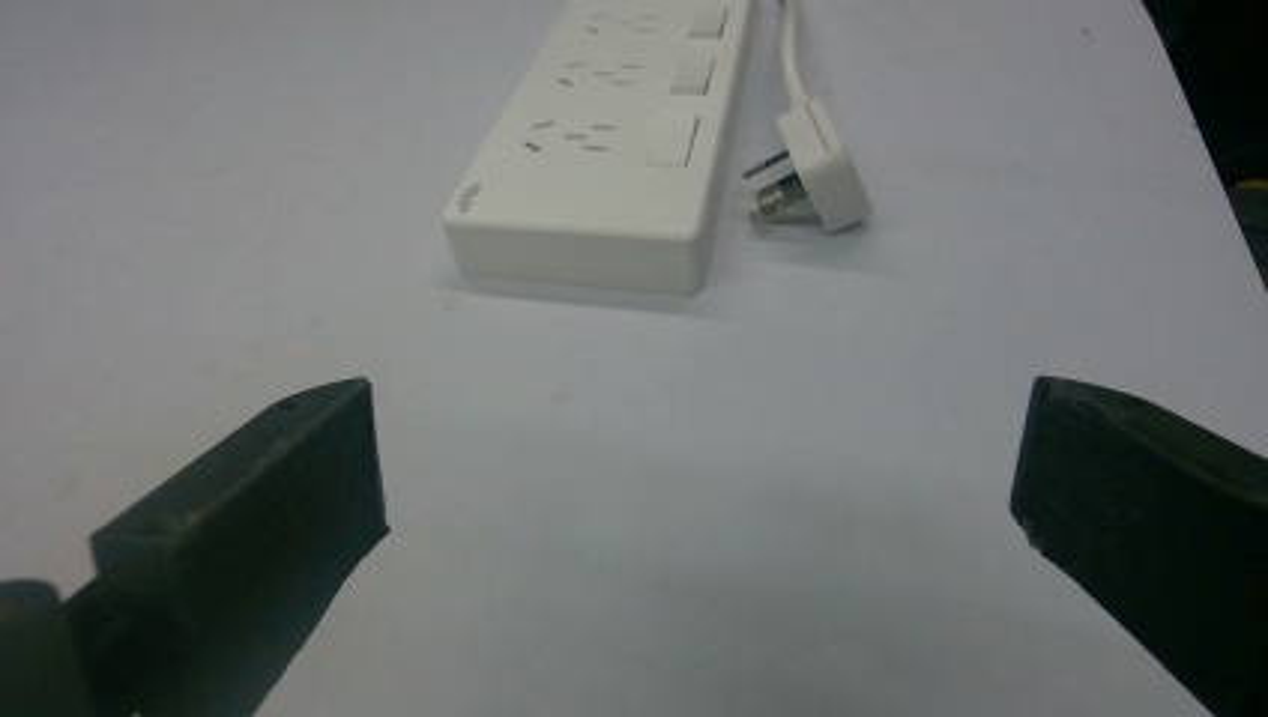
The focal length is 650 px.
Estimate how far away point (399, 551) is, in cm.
16.6
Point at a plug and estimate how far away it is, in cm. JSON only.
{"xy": [826, 183], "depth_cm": 20.4}
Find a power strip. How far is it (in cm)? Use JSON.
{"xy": [584, 204], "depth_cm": 21.0}
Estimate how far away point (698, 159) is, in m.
0.219
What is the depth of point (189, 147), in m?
0.305
